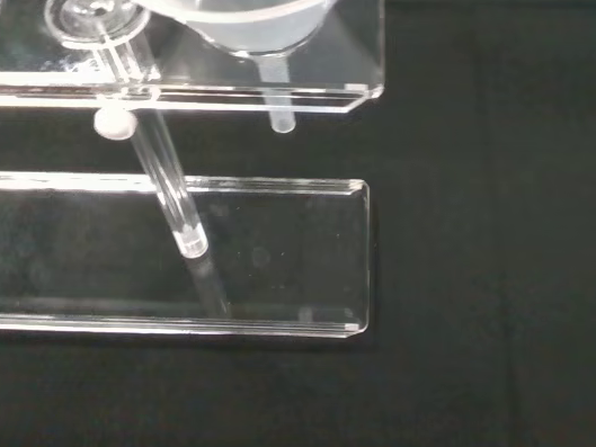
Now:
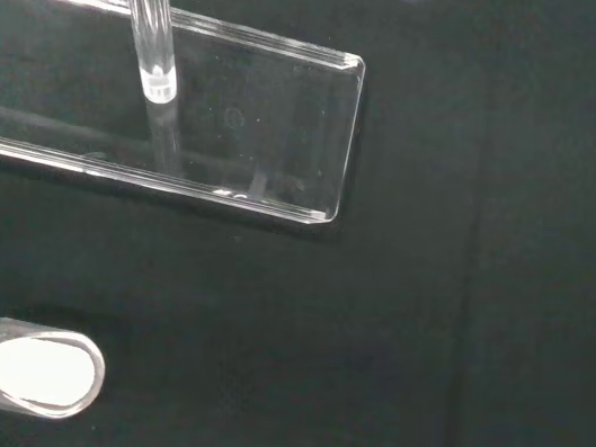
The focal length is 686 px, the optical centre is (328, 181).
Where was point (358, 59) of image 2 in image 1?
[362, 182]
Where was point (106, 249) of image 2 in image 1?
[167, 397]
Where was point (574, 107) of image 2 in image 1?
[569, 181]
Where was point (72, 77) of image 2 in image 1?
[120, 252]
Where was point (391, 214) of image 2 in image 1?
[420, 312]
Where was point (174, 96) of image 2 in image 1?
[206, 248]
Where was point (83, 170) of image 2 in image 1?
[140, 330]
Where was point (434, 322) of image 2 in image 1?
[483, 407]
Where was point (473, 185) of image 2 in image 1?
[491, 270]
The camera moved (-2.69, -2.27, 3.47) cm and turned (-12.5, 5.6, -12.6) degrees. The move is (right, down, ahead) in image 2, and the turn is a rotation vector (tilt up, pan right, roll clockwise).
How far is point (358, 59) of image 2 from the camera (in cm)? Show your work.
Match in image 1: (362, 182)
Lens distortion: small
Corrected for the turn = (362, 182) rotated by (12.5, -5.6, 12.6) degrees = (311, 31)
Shift in x = 311 − 358 = -47 px
Pixels from centre = 311 − 328 = -17 px
Depth = (focal length × move right − pixels from centre × move ahead) / shift = (686 × (-2.69) − (-17) × 3.47) / (-47) = (-1845.34 − (-58.99)) / (-47) = -1786.35 / (-47) = 38.0 cm
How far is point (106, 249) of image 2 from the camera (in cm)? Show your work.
Match in image 1: (167, 397)
Lens distortion: small
Corrected for the turn = (167, 397) rotated by (12.5, -5.6, 12.6) degrees = (75, 199)
Shift in y = 199 − 249 = -50 px
Pixels from centre = 199 − 181 = 18 px
Depth = (focal length × move down − pixels from centre × move ahead) / shift = (686 × (-2.27) − 18 × 3.47) / (-50) = (-1557.22 − 62.46) / (-50) = -1619.68 / (-50) = 32.4 cm
